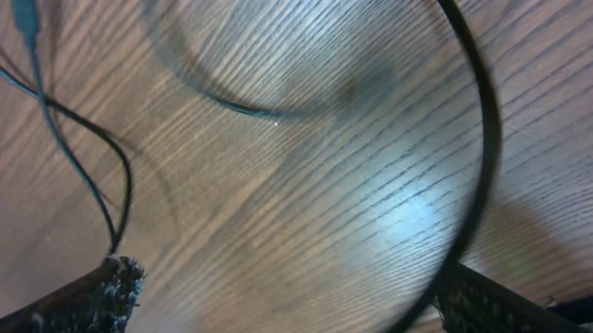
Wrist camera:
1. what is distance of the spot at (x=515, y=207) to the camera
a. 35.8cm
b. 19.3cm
b
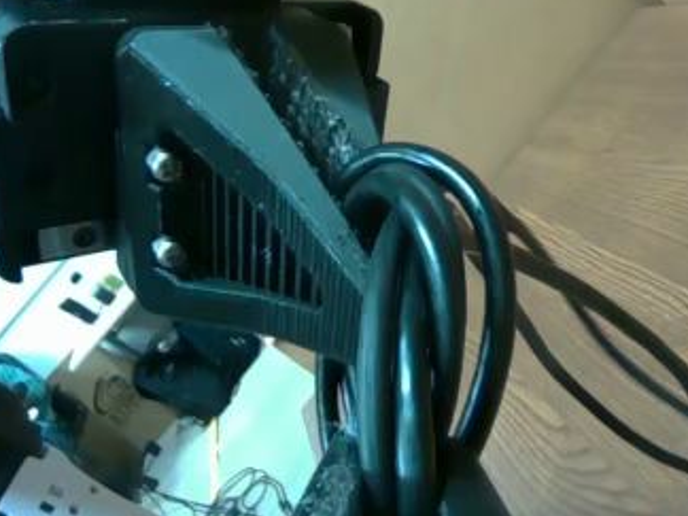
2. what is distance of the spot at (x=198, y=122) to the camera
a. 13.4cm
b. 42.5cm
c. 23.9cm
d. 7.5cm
a
